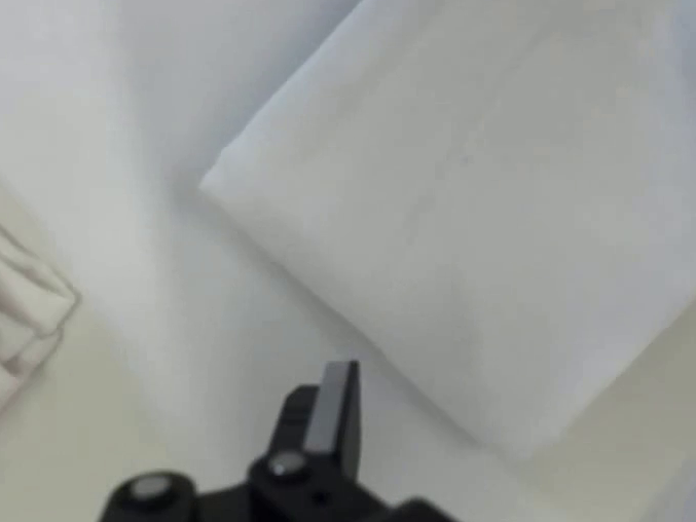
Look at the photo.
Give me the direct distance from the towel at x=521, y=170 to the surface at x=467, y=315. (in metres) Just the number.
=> 0.054
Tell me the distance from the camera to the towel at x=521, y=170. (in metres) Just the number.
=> 0.247
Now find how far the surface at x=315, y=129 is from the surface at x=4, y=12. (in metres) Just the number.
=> 0.105
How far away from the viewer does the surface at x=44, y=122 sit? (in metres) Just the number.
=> 0.264
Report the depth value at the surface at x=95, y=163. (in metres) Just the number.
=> 0.266
